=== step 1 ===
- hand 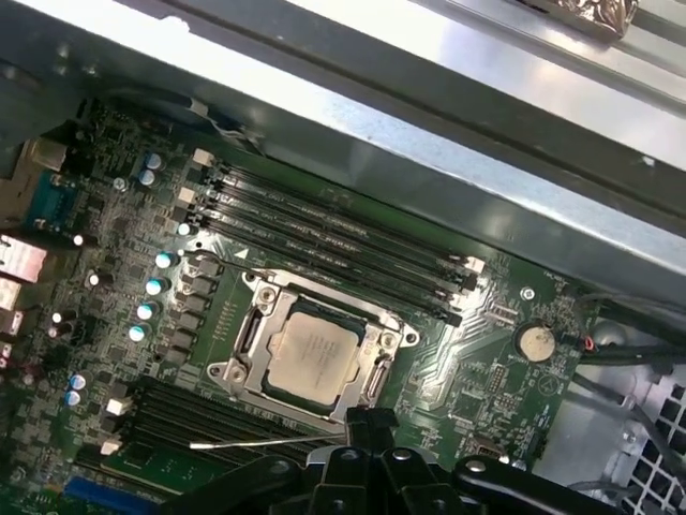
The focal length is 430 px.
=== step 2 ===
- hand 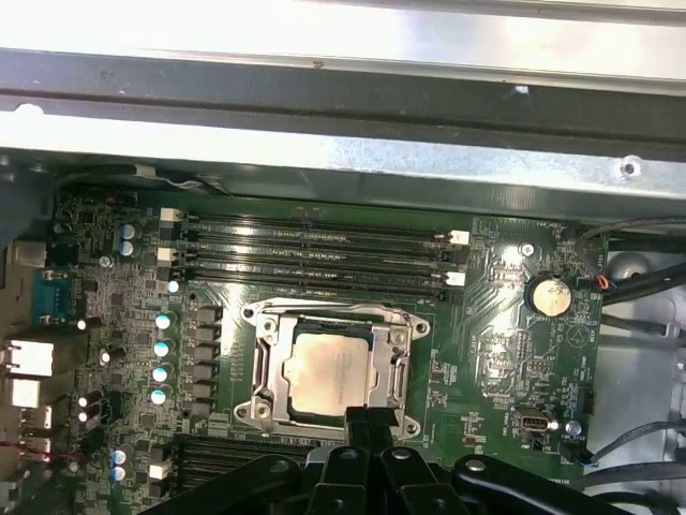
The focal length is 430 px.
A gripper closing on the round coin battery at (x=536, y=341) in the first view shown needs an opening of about 2.4cm.
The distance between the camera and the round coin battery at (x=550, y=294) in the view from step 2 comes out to 22.5cm.
